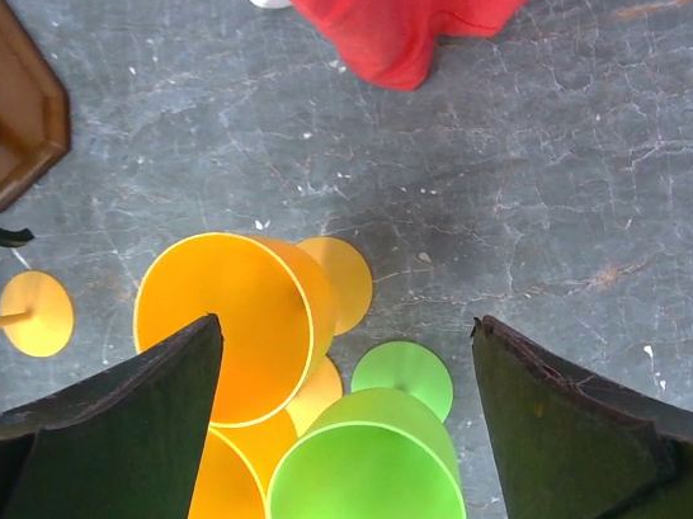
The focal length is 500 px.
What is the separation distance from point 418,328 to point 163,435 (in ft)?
0.88

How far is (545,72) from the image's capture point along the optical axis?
0.33 meters

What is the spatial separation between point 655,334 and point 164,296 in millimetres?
306

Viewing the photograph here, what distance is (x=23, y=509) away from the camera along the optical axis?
60 mm

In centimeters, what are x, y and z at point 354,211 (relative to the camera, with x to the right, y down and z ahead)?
(0.6, -3.5, 36.1)

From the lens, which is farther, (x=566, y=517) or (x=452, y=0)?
(x=452, y=0)

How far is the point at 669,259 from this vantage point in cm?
31.8

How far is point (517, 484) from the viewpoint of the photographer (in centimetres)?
11.0

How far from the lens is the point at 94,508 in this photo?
0.07m

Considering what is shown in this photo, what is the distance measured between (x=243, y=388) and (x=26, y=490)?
0.19 m

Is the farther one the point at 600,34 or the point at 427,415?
the point at 600,34

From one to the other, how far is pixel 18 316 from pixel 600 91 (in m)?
0.47

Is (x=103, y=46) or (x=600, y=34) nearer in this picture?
(x=600, y=34)

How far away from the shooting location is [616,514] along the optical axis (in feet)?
0.23

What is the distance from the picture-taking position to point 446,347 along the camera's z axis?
0.35 metres

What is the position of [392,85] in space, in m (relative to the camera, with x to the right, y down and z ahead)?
(0.031, -0.116, 0.335)

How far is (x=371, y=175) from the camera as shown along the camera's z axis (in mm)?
357

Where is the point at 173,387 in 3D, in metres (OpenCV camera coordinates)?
(-0.039, 0.029, 0.109)

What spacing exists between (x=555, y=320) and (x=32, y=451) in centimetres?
33.0

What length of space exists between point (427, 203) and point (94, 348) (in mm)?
300

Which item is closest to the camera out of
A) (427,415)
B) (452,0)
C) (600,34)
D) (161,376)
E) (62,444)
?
(62,444)

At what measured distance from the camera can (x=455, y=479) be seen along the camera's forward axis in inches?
7.57

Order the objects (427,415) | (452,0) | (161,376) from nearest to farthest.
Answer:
(161,376) → (427,415) → (452,0)
